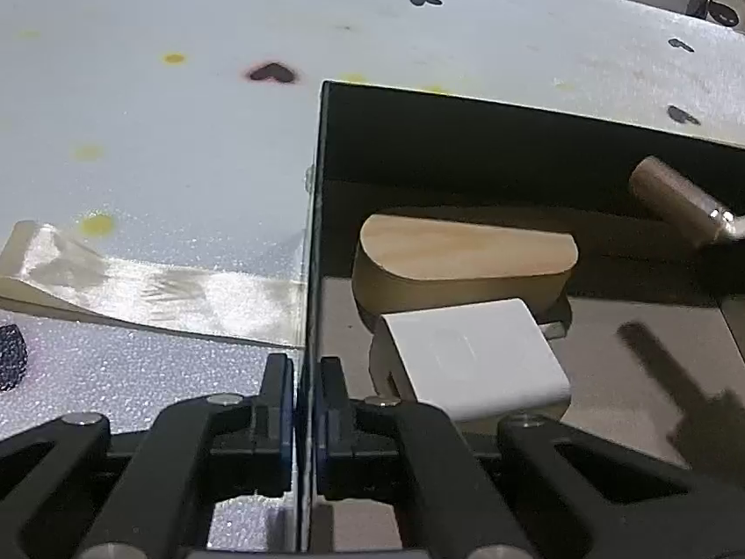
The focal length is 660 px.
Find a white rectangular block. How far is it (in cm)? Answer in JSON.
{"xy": [471, 359], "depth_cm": 18.8}
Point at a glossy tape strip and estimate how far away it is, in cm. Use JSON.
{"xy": [141, 285], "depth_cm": 23.7}
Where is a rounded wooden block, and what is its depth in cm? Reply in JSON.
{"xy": [462, 272], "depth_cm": 22.5}
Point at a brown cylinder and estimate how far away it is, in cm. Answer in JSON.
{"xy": [673, 197], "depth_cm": 21.0}
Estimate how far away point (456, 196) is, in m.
0.258
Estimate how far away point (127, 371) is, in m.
0.207
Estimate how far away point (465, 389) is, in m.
0.179
